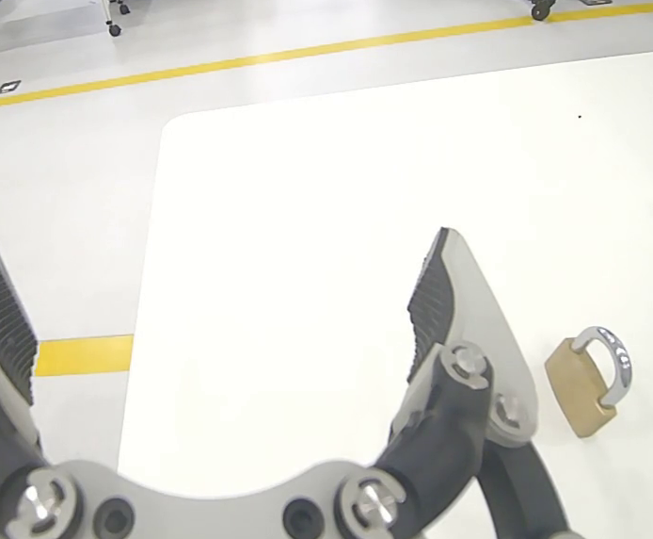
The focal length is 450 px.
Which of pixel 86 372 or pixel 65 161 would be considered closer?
pixel 86 372

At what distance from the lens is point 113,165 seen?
5.176ft

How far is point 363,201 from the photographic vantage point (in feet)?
1.314

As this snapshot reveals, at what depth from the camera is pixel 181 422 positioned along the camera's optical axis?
0.284 m

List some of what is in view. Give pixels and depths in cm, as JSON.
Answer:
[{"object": "padlock", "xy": [589, 388], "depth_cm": 27.9}]

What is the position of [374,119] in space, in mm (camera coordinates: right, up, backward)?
(51, 154, -470)

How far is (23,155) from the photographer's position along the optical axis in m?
1.624

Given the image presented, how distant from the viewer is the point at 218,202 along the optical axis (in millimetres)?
398

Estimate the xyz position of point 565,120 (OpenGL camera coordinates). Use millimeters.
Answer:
(227, 143, -468)

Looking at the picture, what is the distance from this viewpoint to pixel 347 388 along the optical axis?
30.3cm

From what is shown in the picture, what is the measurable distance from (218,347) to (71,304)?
1108 mm

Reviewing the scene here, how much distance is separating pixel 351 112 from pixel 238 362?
0.295 meters

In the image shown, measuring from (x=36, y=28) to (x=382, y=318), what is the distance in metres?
3.266

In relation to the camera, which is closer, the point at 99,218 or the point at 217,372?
the point at 217,372

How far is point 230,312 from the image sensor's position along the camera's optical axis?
0.332m

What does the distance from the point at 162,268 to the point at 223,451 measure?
0.494 feet

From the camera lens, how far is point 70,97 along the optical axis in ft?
6.178
